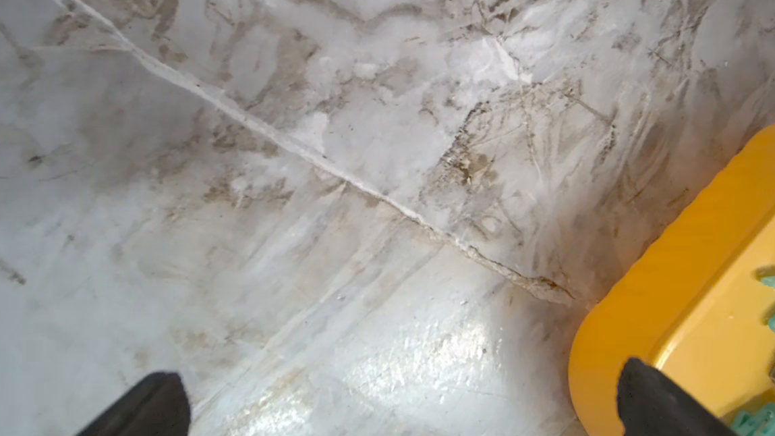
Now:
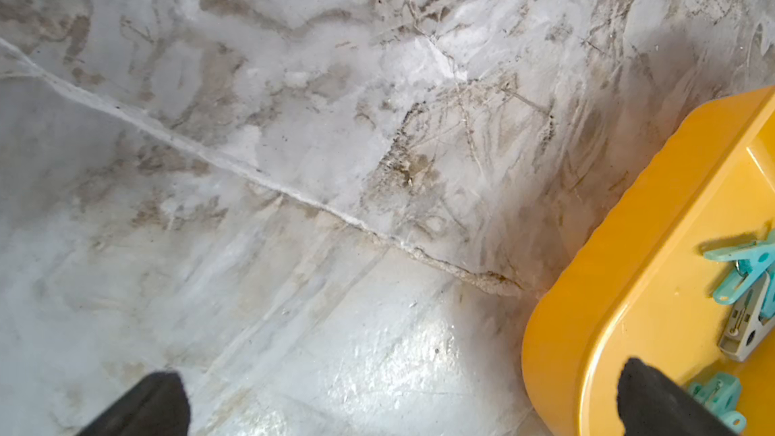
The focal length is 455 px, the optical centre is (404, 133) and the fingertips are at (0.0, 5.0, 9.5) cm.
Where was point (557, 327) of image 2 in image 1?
[606, 340]
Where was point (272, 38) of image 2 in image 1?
[345, 29]
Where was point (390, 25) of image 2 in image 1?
[459, 23]
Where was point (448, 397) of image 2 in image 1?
[492, 397]
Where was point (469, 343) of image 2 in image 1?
[516, 346]
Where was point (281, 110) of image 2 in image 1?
[349, 99]
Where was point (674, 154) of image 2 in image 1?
[738, 174]
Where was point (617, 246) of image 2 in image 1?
[673, 263]
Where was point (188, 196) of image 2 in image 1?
[257, 176]
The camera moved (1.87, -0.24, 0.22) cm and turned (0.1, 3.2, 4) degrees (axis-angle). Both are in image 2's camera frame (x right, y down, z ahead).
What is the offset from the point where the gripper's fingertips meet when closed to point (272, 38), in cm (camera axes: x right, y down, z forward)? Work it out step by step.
Match in image 1: (345, 29)
Lens distortion: small
Corrected for the turn = (345, 29) rotated by (-0.1, -3.2, -4) degrees = (312, 34)
Disparity in x = 312 - 272 = 40 px
Pixels from centre = 312 - 404 = -92 px
Depth = (focal length * move right - pixels from centre * move ahead) / disparity = (455 * 1.87 - (-92) * 0.22) / 40 = (850.85 - (-20.24)) / 40 = 871.09 / 40 = 21.8 cm
Right of the camera ~ -6.3 cm
Down from the camera ~ -4.2 cm
From the fingertips = (right, down, depth) - fingertips = (-6.3, -4.2, 21.8) - (0.0, 5.0, 9.5) = (-6.3, -9.2, 12.3) cm
Between the fingers? no
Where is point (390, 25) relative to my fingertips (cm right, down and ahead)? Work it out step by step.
Match in image 1: (459, 23)
Lens distortion: small
Corrected for the turn = (459, 23) rotated by (-0.1, -3.2, -4) degrees = (426, 22)
Disparity in x = 426 - 390 = 36 px
Pixels from centre = 426 - 404 = 22 px
Depth = (focal length * move right - pixels from centre * move ahead) / disparity = (455 * 1.87 - 22 * 0.22) / 36 = (850.85 - 4.84) / 36 = 846.01 / 36 = 23.5 cm
Right of the camera ~ -0.7 cm
Down from the camera ~ -5.2 cm
From the fingertips = (right, down, depth) - fingertips = (-0.7, -5.2, 23.5) - (0.0, 5.0, 9.5) = (-0.7, -10.2, 14.0) cm
Between the fingers? no
